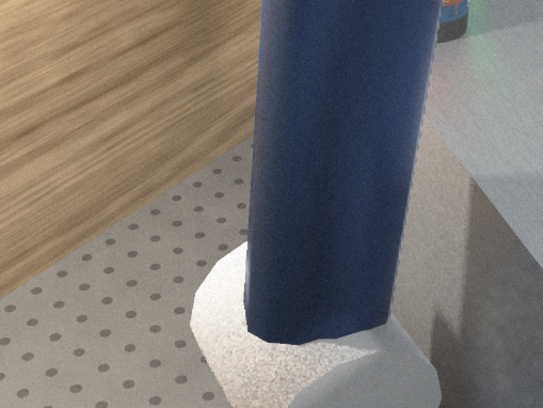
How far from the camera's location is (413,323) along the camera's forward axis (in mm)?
755

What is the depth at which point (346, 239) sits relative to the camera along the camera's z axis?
0.526 m

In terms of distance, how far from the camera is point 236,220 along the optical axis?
37.56 inches

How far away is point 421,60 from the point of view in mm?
490

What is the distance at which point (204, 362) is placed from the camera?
0.811 meters

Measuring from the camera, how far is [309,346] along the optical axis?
562 millimetres

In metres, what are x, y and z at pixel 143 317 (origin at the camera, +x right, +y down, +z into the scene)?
(-0.102, 0.090, 0.854)

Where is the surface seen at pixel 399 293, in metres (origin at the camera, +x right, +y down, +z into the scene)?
(0.093, 0.064, 0.773)

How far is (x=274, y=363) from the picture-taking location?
0.567 m

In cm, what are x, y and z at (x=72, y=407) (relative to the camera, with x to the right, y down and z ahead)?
(-14.4, 14.7, 77.8)

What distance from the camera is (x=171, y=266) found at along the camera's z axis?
2.969 feet

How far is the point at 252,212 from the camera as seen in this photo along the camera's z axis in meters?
0.559

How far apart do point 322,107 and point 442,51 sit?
10.24 inches
